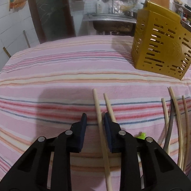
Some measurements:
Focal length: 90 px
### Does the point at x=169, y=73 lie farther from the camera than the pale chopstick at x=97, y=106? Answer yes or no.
Yes.

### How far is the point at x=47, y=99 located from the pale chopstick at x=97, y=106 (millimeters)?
84

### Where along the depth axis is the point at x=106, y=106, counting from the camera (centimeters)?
13.2

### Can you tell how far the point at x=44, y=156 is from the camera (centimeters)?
5.1

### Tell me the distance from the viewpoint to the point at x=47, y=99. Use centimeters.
13.9

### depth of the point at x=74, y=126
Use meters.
0.089

